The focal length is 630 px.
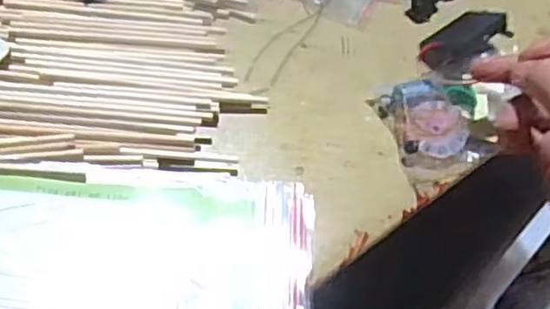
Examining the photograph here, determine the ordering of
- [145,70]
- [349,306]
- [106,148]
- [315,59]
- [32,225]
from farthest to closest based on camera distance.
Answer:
[349,306] > [315,59] > [145,70] > [106,148] > [32,225]

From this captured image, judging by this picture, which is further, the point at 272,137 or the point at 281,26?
the point at 281,26

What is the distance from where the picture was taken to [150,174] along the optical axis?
15.86 inches

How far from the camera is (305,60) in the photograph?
49.4 cm

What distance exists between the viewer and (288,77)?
18.96 inches

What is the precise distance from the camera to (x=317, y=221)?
411 millimetres

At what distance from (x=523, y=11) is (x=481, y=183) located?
332 millimetres

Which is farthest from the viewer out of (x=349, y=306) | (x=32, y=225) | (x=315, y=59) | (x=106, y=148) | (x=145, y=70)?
(x=349, y=306)

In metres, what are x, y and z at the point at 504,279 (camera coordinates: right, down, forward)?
(0.179, 0.101, 0.532)

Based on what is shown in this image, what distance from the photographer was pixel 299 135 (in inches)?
17.76

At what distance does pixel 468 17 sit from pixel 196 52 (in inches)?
8.09

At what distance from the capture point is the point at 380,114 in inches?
18.58

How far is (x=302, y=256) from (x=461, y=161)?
5.22 inches

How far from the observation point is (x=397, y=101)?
46.3 cm

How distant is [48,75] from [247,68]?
14.5 centimetres

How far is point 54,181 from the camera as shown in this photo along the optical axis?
1.245 feet

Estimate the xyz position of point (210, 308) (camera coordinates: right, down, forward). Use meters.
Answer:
(-0.036, 0.087, 0.352)

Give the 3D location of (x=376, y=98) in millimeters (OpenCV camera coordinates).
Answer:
(70, -39, 477)

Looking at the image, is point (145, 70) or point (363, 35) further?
point (363, 35)

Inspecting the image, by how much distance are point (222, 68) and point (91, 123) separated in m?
0.11

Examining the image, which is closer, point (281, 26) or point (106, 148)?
point (106, 148)

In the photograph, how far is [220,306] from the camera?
35.4 cm

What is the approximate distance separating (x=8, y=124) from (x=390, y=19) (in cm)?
30.3
